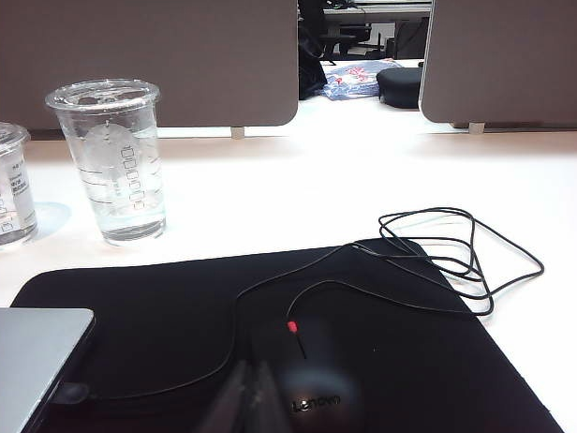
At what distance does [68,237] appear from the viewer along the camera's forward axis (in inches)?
17.44

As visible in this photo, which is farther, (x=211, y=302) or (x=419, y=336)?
(x=211, y=302)

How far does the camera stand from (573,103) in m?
0.67

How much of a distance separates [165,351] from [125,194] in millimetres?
165

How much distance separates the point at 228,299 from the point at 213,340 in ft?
0.15

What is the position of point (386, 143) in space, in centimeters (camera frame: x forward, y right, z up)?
(67.4, 15.5, 11.5)

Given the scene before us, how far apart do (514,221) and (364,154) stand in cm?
24.4

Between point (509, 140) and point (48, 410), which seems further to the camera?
point (509, 140)

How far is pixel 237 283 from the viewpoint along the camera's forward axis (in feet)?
1.19

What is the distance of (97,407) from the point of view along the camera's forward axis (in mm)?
261

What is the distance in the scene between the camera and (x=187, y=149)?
2.191 ft

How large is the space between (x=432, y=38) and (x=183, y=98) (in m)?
0.39

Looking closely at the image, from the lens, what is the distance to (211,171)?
58.7cm

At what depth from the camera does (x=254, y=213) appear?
0.48 m

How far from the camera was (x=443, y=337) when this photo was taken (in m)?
0.30

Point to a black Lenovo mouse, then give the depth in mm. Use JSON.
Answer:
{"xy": [314, 389], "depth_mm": 242}

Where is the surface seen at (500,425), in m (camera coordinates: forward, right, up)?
(0.244, 0.122, -0.120)

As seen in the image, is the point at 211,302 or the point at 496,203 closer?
the point at 211,302
